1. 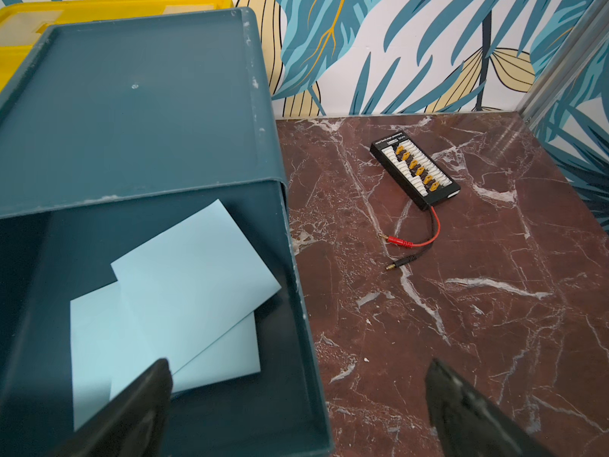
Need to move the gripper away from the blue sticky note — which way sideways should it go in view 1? Right
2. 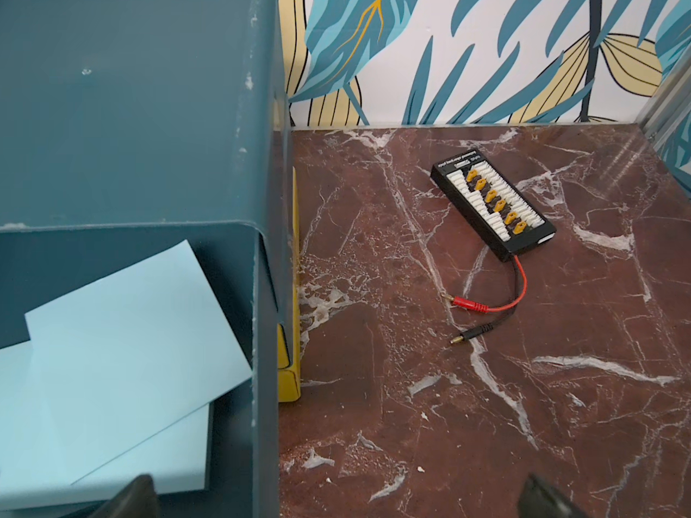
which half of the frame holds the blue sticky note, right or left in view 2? Left
